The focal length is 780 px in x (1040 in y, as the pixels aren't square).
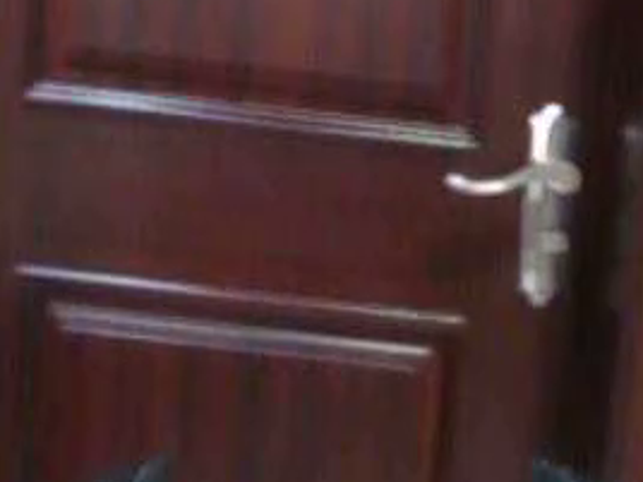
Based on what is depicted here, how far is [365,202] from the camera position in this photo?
0.654 m

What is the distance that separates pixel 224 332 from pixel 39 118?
8.06 inches

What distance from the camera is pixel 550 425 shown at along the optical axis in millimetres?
674

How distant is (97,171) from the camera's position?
2.145 ft

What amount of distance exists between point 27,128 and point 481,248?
1.269ft

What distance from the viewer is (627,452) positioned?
58.2 centimetres

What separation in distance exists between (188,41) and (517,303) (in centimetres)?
31.9

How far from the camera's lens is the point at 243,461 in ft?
2.246

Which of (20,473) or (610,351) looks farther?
(20,473)

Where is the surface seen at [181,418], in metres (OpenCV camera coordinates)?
(-0.123, 0.116, 0.680)

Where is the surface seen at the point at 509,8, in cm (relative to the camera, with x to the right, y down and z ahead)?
(15.2, -14.2, 63.4)

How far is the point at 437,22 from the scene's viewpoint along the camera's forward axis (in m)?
0.637

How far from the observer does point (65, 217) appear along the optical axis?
25.94 inches

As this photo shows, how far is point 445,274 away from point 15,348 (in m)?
0.372

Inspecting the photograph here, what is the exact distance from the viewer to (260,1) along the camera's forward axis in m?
0.637

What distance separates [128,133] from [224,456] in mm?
225

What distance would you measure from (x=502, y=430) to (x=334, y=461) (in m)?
0.146

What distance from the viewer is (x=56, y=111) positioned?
2.125ft

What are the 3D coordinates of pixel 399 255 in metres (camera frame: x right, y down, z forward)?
(0.065, 0.009, 0.659)
